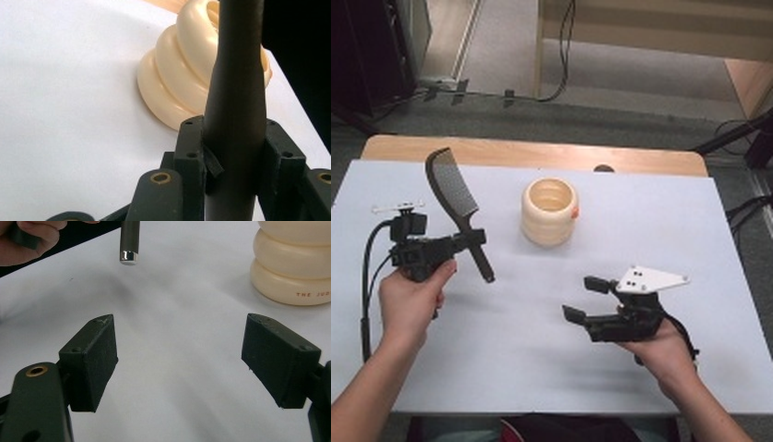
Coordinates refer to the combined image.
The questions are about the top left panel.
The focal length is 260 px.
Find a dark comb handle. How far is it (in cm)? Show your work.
Position in the image: (233, 104)
Edge pixels: (203, 134), (264, 134)
Apparent span = 264 - 203 = 61 px
True span ~ 2.1 cm
Distance from the camera = focal length * true span / apparent span = 260 * 2.1 / 61 = 9.0 cm
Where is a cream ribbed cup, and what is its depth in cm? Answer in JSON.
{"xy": [170, 73], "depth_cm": 21.9}
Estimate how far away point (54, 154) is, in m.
0.17
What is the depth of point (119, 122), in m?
0.23
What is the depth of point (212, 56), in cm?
19.5
